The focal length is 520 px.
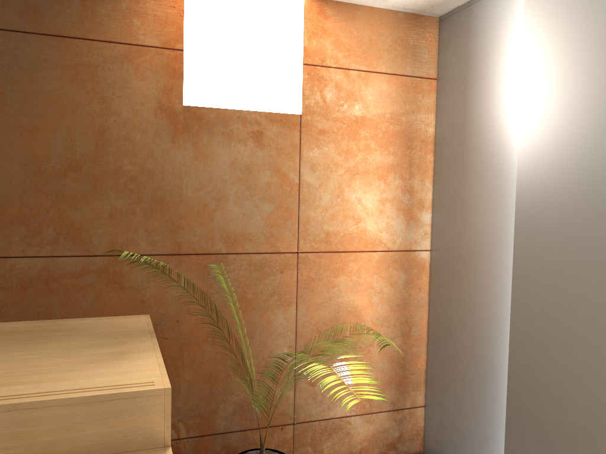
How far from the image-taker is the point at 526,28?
2134 mm

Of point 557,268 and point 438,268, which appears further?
point 438,268

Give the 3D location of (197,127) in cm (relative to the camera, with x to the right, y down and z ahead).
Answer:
(-51, -48, 253)

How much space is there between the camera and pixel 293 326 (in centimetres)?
276

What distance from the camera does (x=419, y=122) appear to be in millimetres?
2943

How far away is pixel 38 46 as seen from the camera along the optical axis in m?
2.27

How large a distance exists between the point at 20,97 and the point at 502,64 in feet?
7.13

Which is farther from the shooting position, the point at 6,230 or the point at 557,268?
the point at 6,230

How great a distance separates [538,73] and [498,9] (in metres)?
0.58

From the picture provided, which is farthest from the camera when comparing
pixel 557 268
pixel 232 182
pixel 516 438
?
pixel 232 182

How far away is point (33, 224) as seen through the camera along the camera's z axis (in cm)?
231

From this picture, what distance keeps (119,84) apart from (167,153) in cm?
37

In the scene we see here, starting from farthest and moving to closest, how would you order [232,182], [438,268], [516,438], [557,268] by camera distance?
1. [438,268]
2. [232,182]
3. [516,438]
4. [557,268]

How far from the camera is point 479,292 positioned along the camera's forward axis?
2.61 meters

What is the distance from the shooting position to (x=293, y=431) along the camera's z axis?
280 cm

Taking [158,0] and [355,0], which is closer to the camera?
[158,0]

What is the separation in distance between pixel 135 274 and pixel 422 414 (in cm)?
183

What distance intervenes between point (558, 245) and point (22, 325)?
7.31ft

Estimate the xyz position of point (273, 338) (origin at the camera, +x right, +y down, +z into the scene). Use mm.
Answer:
(-155, 579, 2724)

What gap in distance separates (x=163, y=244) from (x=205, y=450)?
42.0 inches

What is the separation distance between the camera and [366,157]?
112 inches

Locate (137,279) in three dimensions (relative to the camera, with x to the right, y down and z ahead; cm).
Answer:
(-78, 25, 248)

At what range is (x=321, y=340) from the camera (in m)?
2.82
